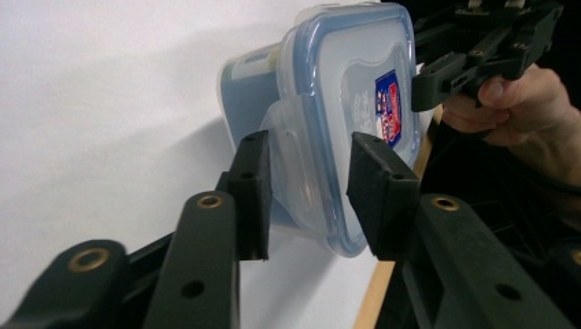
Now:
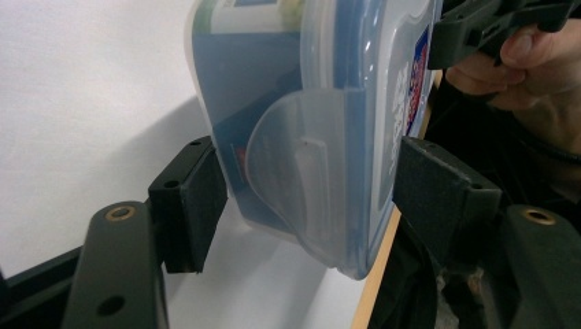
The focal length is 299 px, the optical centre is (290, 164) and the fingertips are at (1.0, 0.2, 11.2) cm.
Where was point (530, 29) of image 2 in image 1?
[499, 77]
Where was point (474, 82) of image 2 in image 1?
[466, 122]
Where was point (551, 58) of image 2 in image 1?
[523, 100]
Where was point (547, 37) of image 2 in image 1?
[514, 83]
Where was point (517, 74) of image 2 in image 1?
[502, 114]
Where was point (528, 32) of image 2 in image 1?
[497, 79]
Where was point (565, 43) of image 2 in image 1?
[533, 87]
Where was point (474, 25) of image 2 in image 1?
[445, 77]
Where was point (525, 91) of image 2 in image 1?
[513, 128]
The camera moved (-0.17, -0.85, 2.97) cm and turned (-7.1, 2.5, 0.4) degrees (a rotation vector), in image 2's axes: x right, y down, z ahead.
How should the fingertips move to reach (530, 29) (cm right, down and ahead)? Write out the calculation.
Same point in image 1: (499, 77)
Lens distortion: small
With the camera's turn undone = (499, 77) rotated by (7.1, -2.5, -0.4) degrees = (488, 37)
Shift in x = 488 - 530 = -42 px
Pixels from centre = 488 - 290 = 198 px
Depth = (focal length × move right - pixels from centre × move ahead) / shift = (299 × (-0.17) - 198 × 2.97) / (-42) = (-50.83 - 588.06) / (-42) = -638.89 / (-42) = 15.2 cm
Right of the camera ≈ 12.4 cm
Down from the camera ≈ -7.0 cm
From the fingertips = (right, down, depth) - fingertips = (12.4, -7.0, 15.2) - (1.0, 0.2, 11.2) = (11.4, -7.2, 4.0) cm
If I closed now, would that point be between the fingertips? no
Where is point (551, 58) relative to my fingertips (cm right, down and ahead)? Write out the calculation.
Same point in image 1: (523, 100)
Lens distortion: small
With the camera's turn undone = (523, 100) rotated by (7.1, -2.5, -0.4) degrees = (510, 61)
Shift in x = 510 - 551 = -41 px
Pixels from centre = 510 - 290 = 220 px
Depth = (focal length × move right - pixels from centre × move ahead) / shift = (299 × (-0.17) - 220 × 2.97) / (-41) = (-50.83 - 653.4) / (-41) = -704.23 / (-41) = 17.2 cm
Right of the camera ≈ 15.2 cm
Down from the camera ≈ -6.2 cm
From the fingertips = (right, down, depth) - fingertips = (15.2, -6.2, 17.2) - (1.0, 0.2, 11.2) = (14.2, -6.4, 6.0) cm
If I closed now, would that point be between the fingertips? no
